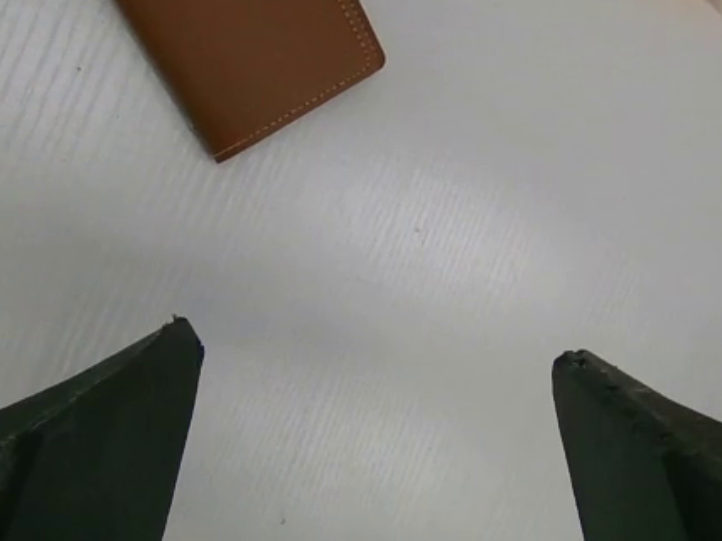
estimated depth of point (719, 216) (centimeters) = 36.8
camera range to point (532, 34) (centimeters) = 30.2
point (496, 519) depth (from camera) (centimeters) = 33.4
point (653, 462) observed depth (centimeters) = 9.1
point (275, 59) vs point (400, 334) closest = point (275, 59)
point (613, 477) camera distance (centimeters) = 10.8
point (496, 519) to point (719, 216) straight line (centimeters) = 21.3
